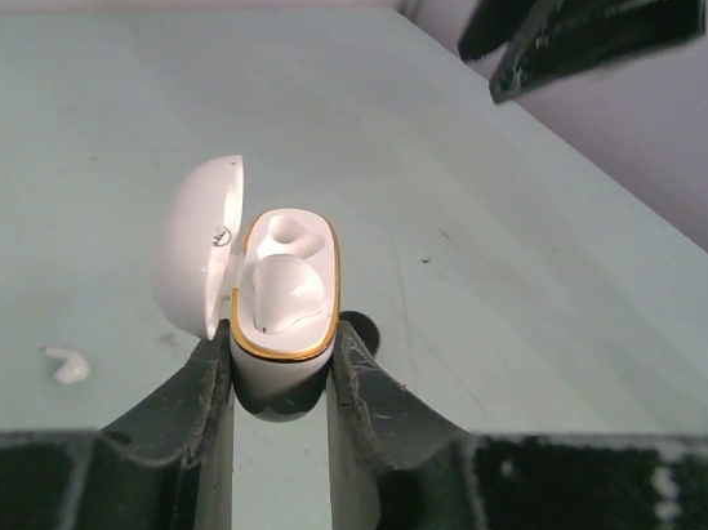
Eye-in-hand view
> Can the hand, opened 1 inch, get around the lid?
Yes
> Can you tell how far the lid is from the camera? Reply in plain English.
Around 4.3 inches.
> what is distance of the charging case to the camera
Reply in plain English.
Its depth is about 4.4 inches.
